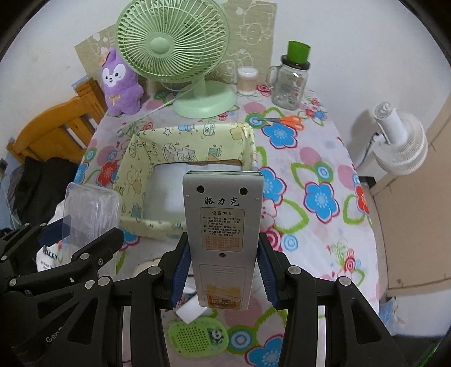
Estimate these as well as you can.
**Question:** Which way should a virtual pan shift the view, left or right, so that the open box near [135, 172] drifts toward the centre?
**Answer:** left

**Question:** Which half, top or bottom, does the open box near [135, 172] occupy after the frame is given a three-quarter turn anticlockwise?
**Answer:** top

